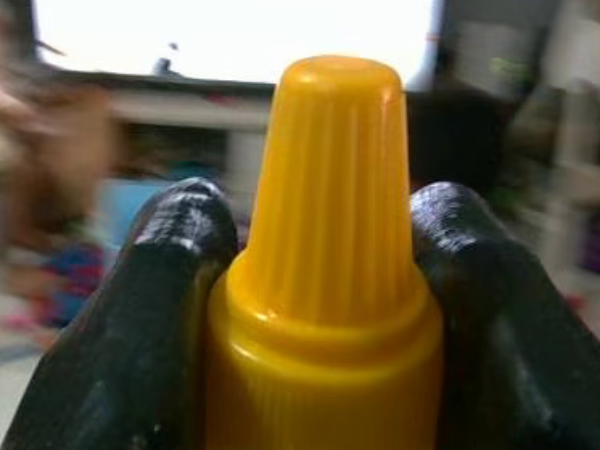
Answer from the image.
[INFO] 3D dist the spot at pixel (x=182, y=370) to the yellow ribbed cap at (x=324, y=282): 0.016 m
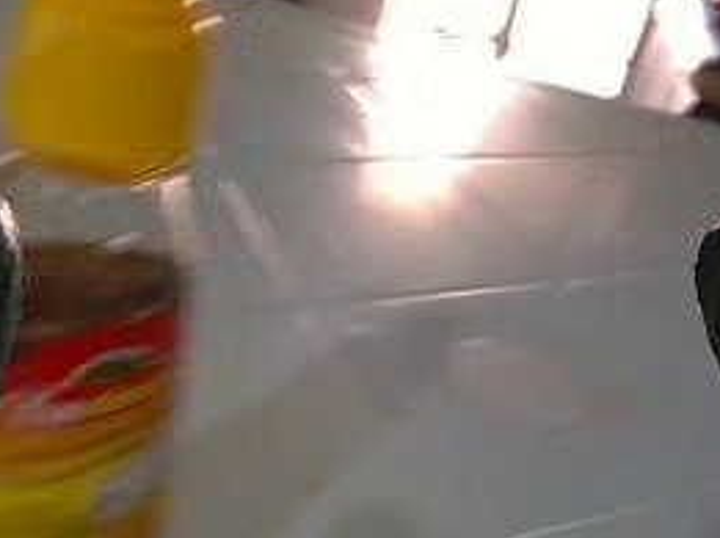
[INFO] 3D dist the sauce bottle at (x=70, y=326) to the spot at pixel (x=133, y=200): 0.023 m
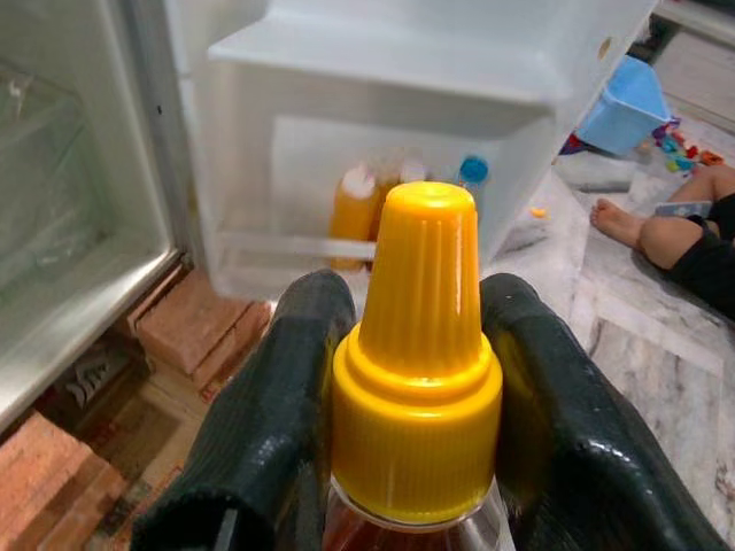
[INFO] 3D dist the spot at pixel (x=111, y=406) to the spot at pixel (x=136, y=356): 0.086 m
